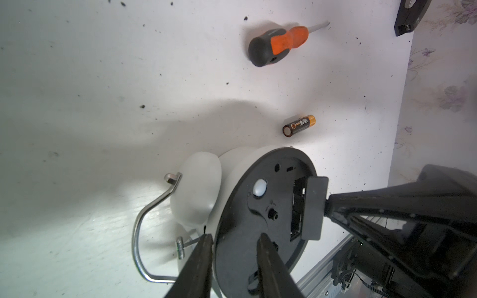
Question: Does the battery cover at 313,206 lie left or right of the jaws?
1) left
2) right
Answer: 2

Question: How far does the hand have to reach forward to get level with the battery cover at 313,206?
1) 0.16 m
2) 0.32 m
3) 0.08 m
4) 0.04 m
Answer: 4

